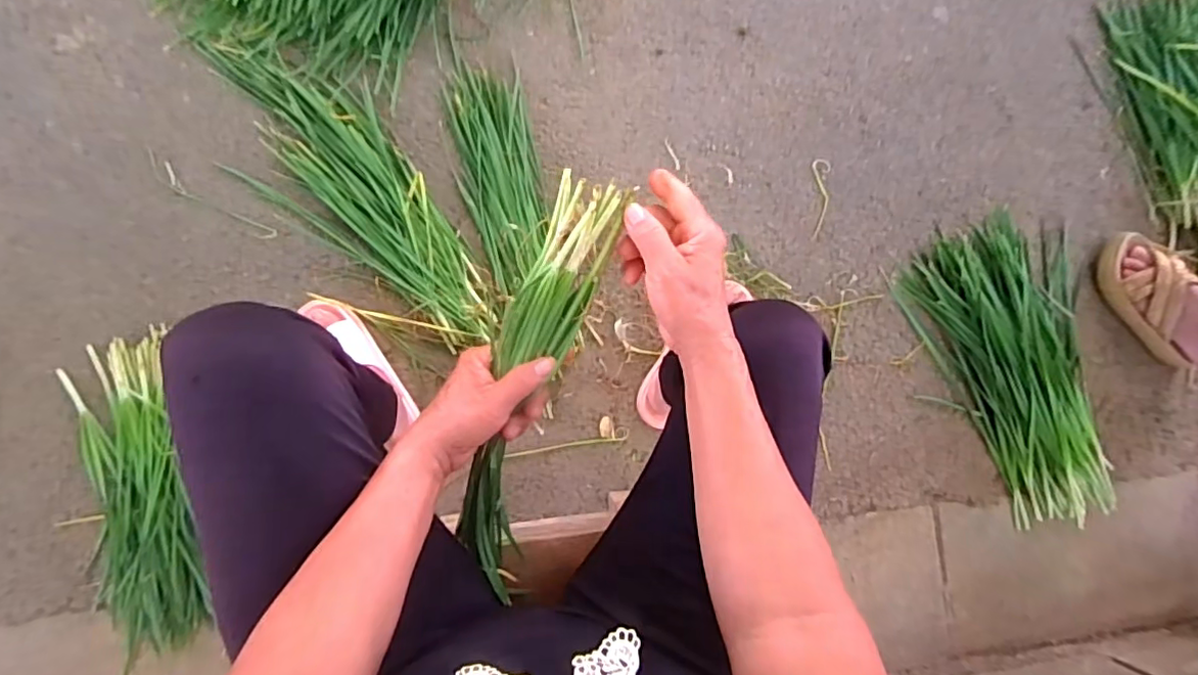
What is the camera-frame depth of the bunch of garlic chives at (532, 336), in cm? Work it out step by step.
Edges: (614, 183), (493, 592)
Real size parallel to the image plane ≈ 34.7 cm
Apparent size = sqrt((614 - 493)^2 + (592 - 183)^2) = 427 px
Focal length ≈ 590 px
Depth = focal length * real size / apparent size = 590 * 34.7 / 427 = 47.9 cm
